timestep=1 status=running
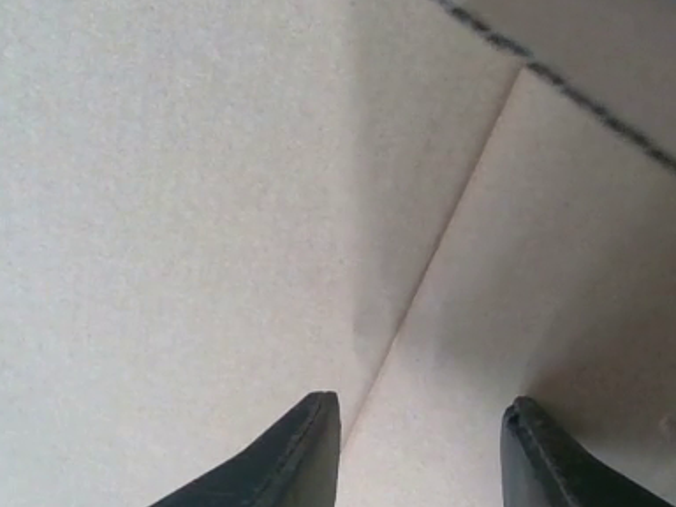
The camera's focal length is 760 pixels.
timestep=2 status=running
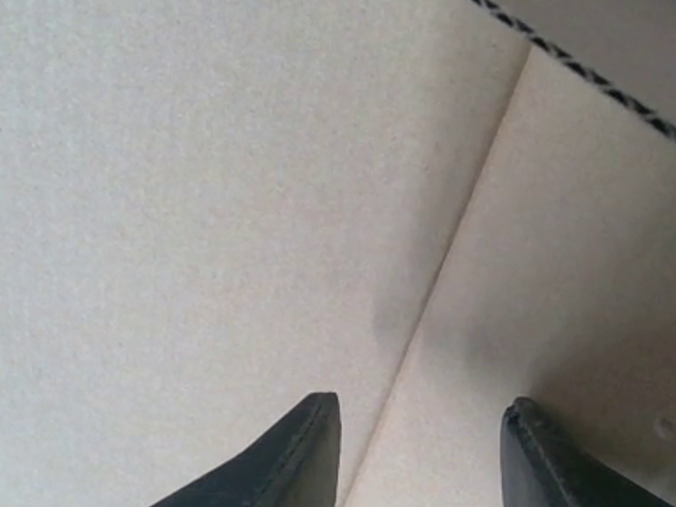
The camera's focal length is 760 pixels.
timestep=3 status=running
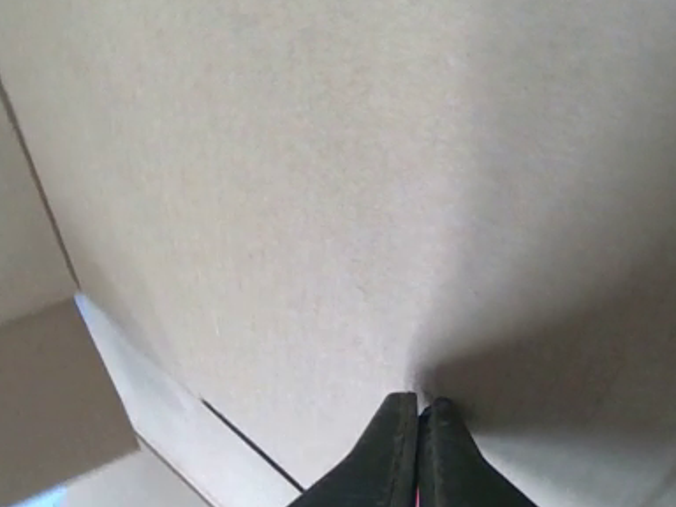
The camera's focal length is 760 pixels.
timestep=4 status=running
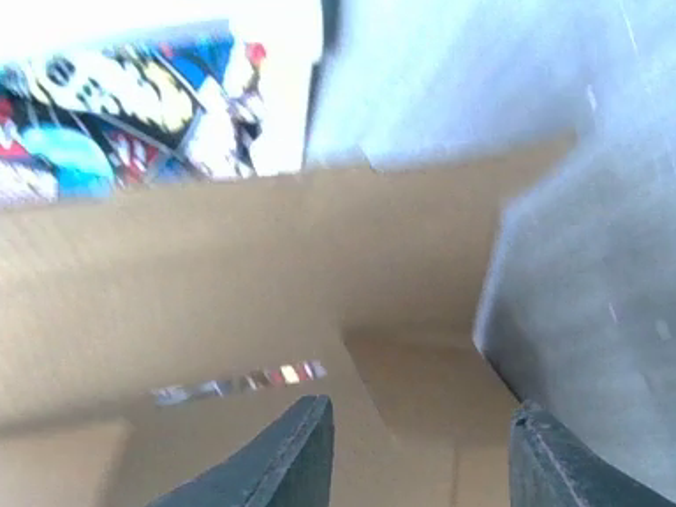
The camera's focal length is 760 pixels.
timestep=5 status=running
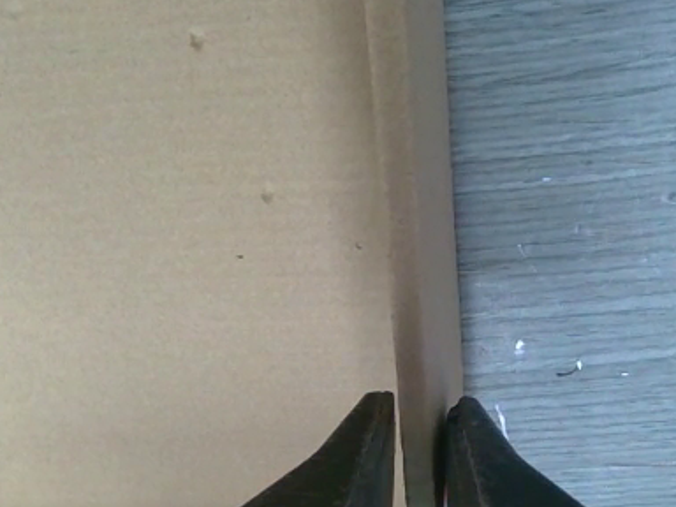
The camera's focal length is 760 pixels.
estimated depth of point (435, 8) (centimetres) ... 15.2
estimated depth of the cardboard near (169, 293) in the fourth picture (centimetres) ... 22.8
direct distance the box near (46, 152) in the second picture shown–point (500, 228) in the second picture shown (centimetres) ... 14.4
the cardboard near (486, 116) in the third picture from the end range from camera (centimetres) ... 9.9
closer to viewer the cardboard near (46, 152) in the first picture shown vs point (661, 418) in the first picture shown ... point (661, 418) in the first picture shown
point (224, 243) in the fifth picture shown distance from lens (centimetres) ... 18.3
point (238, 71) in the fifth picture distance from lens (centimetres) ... 16.8
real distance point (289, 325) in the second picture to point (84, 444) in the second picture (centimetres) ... 13.3
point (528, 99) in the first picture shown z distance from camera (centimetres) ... 12.2
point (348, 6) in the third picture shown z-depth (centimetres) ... 10.9
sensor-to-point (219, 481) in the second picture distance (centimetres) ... 9.9
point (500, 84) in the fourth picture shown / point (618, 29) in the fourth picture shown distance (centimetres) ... 6.8
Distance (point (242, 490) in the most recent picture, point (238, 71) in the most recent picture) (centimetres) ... 11.1
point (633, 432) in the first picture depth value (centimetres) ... 12.8
